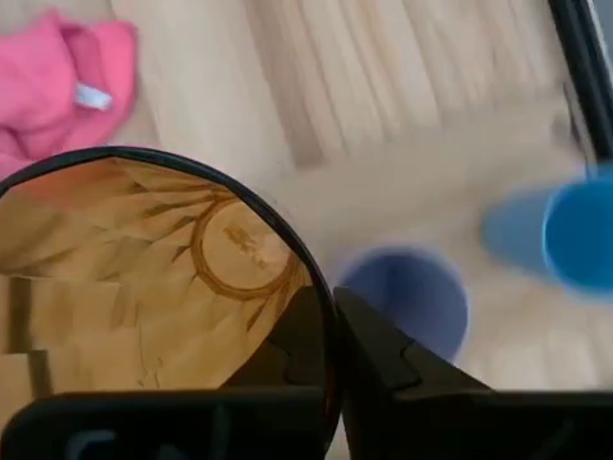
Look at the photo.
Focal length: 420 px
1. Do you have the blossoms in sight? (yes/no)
No.
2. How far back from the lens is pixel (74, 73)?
Roughly 348 millimetres.
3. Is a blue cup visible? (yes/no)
Yes.
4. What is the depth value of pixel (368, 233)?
Roughly 345 millimetres.
